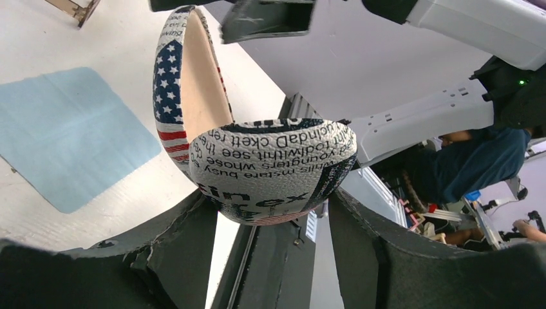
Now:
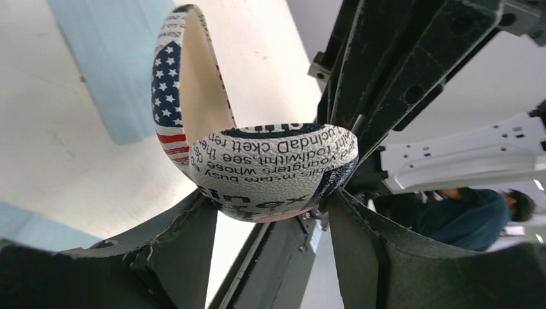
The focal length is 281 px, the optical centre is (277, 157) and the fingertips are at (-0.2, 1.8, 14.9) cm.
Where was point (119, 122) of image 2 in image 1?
[63, 195]
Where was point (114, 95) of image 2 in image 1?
[52, 173]
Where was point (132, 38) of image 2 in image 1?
[56, 117]
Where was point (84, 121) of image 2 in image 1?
[26, 206]
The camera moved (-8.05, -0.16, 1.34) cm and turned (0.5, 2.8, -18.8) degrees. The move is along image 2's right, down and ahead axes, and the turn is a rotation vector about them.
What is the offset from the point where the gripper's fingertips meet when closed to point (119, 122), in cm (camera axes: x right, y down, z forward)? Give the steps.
Same point in image 1: (63, 195)
Lens distortion: small
Without the rotation = (63, 195) rotated by (-0.5, -2.8, 18.8) degrees = (39, 123)
Disparity in x = 39 - 119 = -80 px
Pixels from centre = 39 - 277 = -238 px
Depth = (focal length * move right - pixels from centre * move ahead) / disparity = (281 * (-8.05) - (-238) * 1.34) / (-80) = (-2262.05 - (-318.92)) / (-80) = -1943.13 / (-80) = 24.3 cm
Right of the camera ≈ -13.9 cm
Down from the camera ≈ -3.0 cm
From the fingertips = (right, down, depth) - fingertips = (-13.9, -3.0, 24.3) - (-0.2, 1.8, 14.9) = (-13.7, -4.8, 9.4) cm
Would closing now pinch that exact spot? no
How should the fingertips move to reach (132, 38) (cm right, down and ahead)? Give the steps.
Same point in image 1: (56, 117)
Lens distortion: small
Without the rotation = (56, 117) rotated by (-0.5, -2.8, 18.8) degrees = (59, 44)
Disparity in x = 59 - 132 = -73 px
Pixels from centre = 59 - 277 = -218 px
Depth = (focal length * move right - pixels from centre * move ahead) / disparity = (281 * (-8.05) - (-218) * 1.34) / (-73) = (-2262.05 - (-292.12)) / (-73) = -1969.93 / (-73) = 27.0 cm
Right of the camera ≈ -14.1 cm
Down from the camera ≈ -11.5 cm
From the fingertips = (right, down, depth) - fingertips = (-14.1, -11.5, 27.0) - (-0.2, 1.8, 14.9) = (-13.9, -13.3, 12.1) cm
Would closing now pinch that exact spot? no
